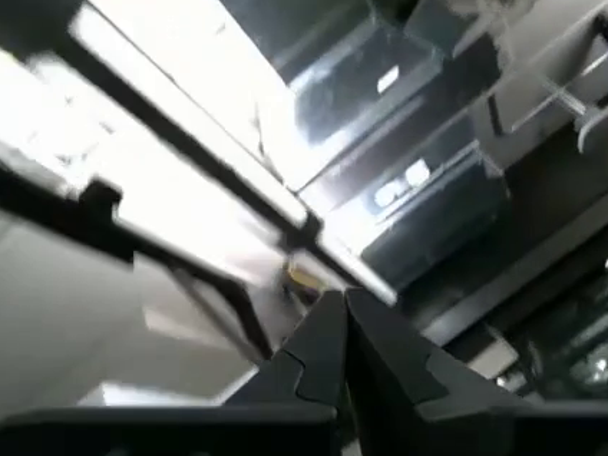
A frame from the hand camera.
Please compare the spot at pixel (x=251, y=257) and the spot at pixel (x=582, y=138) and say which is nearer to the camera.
The spot at pixel (x=582, y=138)

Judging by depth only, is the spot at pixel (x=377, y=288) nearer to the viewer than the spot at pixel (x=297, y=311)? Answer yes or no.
Yes

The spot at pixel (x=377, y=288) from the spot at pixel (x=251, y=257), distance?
98 centimeters

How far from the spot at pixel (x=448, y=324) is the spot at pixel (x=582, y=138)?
177 centimeters

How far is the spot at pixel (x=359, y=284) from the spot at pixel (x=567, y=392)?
217 centimeters

